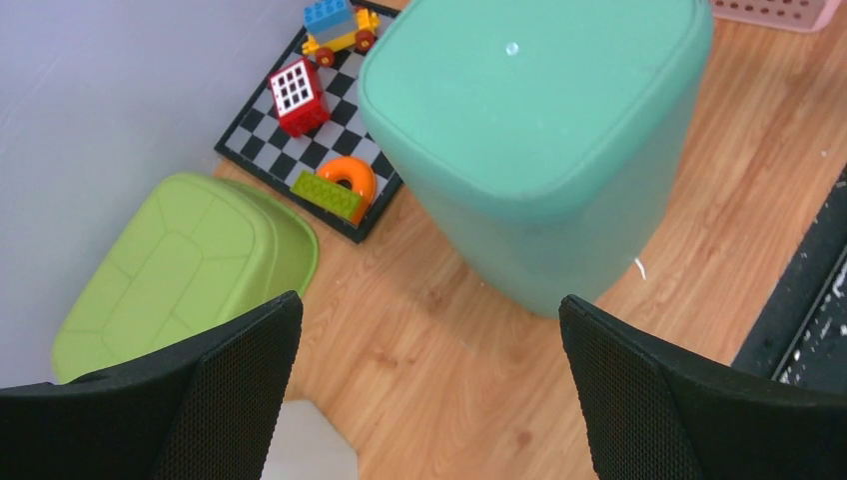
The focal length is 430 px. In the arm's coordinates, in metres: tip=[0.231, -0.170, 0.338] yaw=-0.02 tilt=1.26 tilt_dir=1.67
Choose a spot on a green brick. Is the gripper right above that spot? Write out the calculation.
Green brick: at (334, 197)
Spot straight below the gripper: (539, 372)
Gap right in the picture ≈ -0.222 m
Gap up in the picture ≈ 0.202 m
Picture right, in the arm's axes = (cos(yaw), sin(yaw)) = (cos(-0.02), sin(-0.02)) = (1.000, -0.020)
Picture up, in the arm's axes = (-sin(yaw), cos(yaw)) = (0.020, 1.000)
Move = gap right × picture right + gap up × picture up = -0.222 × (1.000, -0.020) + 0.202 × (0.020, 1.000) = (-0.218, 0.206) m
New position = tip + move = (0.231, -0.170) + (-0.218, 0.206) = (0.013, 0.036) m
Distance to move = √((-0.218)² + 0.206²) = 0.300 m
Lined up (within 0.02 m)? 0.300 ≥ 0.02, so no
